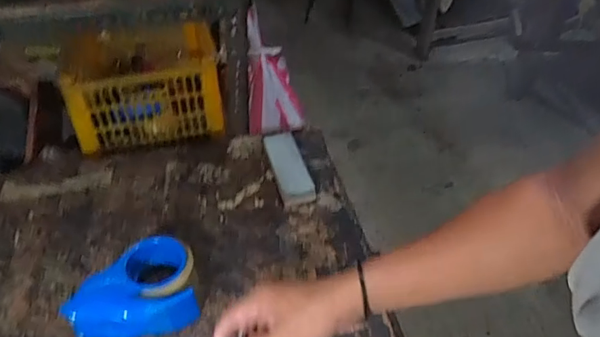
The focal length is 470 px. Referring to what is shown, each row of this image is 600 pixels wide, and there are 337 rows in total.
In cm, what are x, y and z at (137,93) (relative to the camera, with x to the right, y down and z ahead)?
(-30.5, -14.1, 88.3)

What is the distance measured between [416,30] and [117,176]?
2154 millimetres

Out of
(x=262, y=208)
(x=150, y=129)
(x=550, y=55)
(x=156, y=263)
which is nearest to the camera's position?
(x=156, y=263)

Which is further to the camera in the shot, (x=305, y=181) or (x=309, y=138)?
(x=309, y=138)

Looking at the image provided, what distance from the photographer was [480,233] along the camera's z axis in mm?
429

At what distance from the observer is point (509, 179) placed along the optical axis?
6.773 ft

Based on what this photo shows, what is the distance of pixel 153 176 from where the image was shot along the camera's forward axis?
2.588ft

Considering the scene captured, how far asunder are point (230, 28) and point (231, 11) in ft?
0.138

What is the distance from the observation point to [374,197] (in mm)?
1922

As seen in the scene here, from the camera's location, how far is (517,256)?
0.427 meters

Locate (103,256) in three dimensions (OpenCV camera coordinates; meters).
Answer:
(-0.282, 0.126, 0.676)

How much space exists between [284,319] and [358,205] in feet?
4.825

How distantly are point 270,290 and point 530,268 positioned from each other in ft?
0.772

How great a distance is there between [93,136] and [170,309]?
1.523 ft

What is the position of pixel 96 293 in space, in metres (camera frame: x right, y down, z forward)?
(-0.244, 0.150, 0.564)

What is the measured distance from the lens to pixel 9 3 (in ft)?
2.196

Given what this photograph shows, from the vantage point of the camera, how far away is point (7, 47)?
1190mm

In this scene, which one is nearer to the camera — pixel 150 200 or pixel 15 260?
pixel 15 260

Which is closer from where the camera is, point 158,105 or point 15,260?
point 15,260

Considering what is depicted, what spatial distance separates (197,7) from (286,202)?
1.061ft

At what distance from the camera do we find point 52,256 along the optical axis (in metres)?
0.677

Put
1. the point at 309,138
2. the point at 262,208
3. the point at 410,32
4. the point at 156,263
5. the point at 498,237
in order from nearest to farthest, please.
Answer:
the point at 498,237, the point at 156,263, the point at 262,208, the point at 309,138, the point at 410,32

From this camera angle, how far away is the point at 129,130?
0.940m
